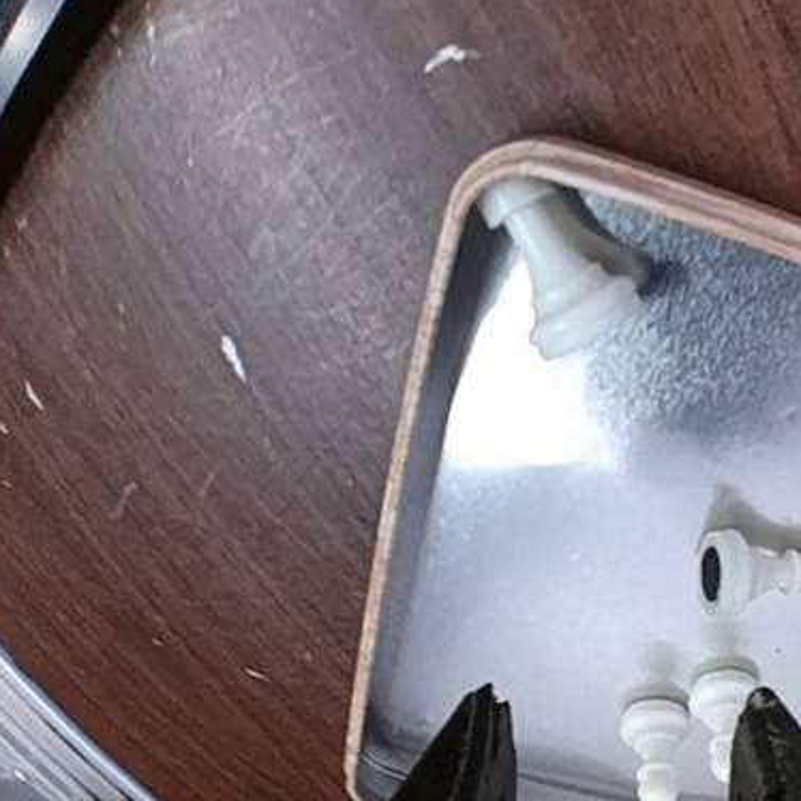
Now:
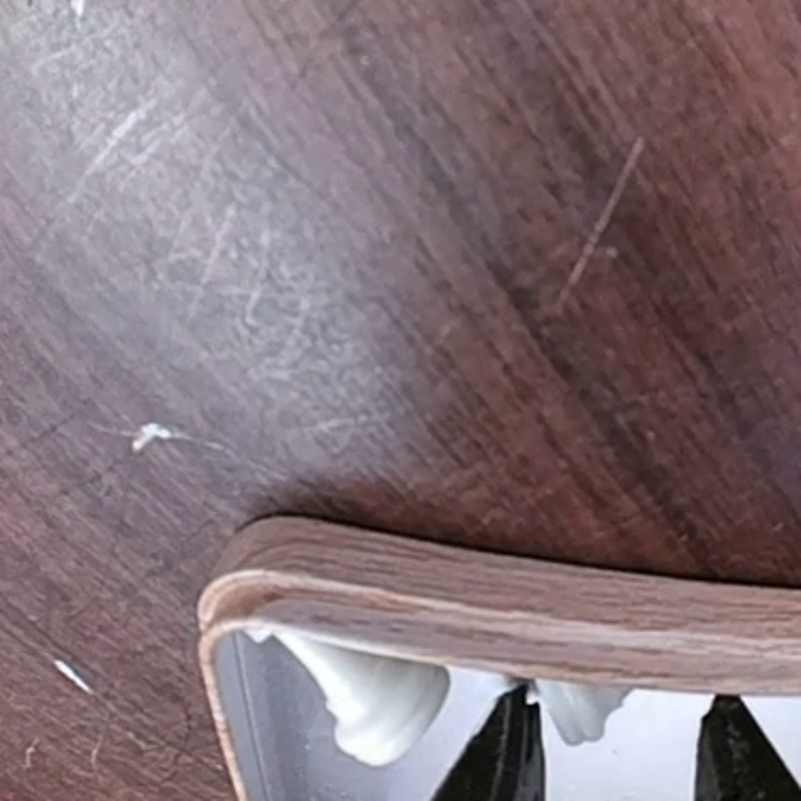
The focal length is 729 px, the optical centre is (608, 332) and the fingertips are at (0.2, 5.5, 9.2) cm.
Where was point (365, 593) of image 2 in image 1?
[615, 167]
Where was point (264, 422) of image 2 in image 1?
[554, 49]
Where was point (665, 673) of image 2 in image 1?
out of view
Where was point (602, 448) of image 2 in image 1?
out of view
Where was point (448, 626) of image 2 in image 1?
[679, 200]
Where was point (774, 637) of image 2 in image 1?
out of view
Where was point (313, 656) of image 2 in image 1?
[532, 241]
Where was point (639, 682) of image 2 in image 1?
out of view
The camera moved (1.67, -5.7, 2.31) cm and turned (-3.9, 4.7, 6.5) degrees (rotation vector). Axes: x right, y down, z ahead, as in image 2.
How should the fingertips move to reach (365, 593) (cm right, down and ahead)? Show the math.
Match in image 1: (615, 167)
Lens distortion: noticeable, but triangulation still works here
Without the rotation = (615, 167) rotated by (3.9, -4.7, -6.5) degrees = (533, 117)
Disparity in y = 117 - 593 = -476 px
Pixels from centre = 117 - 332 = -215 px
Depth = (focal length * move down - pixels from centre * move ahead) / disparity = (729 * (-5.7) - (-215) * 2.31) / (-476) = (-4155.3 - (-496.65)) / (-476) = -3658.65 / (-476) = 7.7 cm
Right of the camera ≈ -2.8 cm
Down from the camera ≈ 3.0 cm
Offset = (right, down, depth) - fingertips = (-2.8, 3.0, 7.7) - (0.2, 5.5, 9.2) = (-3.0, -2.5, -1.5) cm
Between the fingers? no
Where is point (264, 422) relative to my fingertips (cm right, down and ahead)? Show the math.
Match in image 1: (554, 49)
Lens distortion: noticeable, but triangulation still works here
Without the rotation = (554, 49) rotated by (3.9, -4.7, -6.5) degrees = (455, -2)
Disparity in y = -2 - 422 = -424 px
Pixels from centre = -2 - 332 = -334 px
Depth = (focal length * move down - pixels from centre * move ahead) / disparity = (729 * (-5.7) - (-334) * 2.31) / (-424) = (-4155.3 - (-771.54)) / (-424) = -3383.76 / (-424) = 8.0 cm
Right of the camera ≈ -4.1 cm
Down from the camera ≈ 1.1 cm
Offset = (right, down, depth) - fingertips = (-4.1, 1.1, 8.0) - (0.2, 5.5, 9.2) = (-4.3, -4.4, -1.2) cm
Between the fingers? no
